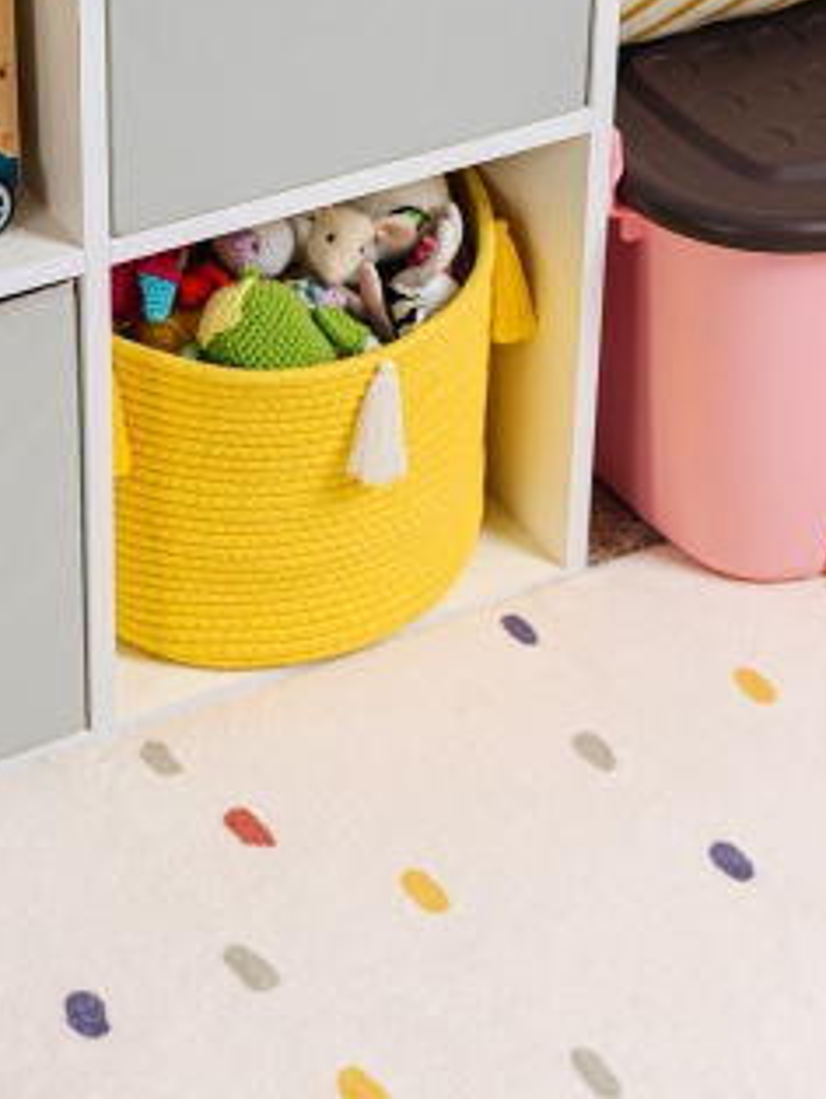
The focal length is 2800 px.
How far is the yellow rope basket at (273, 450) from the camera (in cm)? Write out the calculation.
Endpoints: (477, 172), (125, 644)
Real size ≈ 37.2 cm
Size in the image = √((477 - 125)² + (644 - 172)²) = 589 px
Distance = focal length × real size / size in the image = 2800 × 37.2 / 589 = 176.8 cm
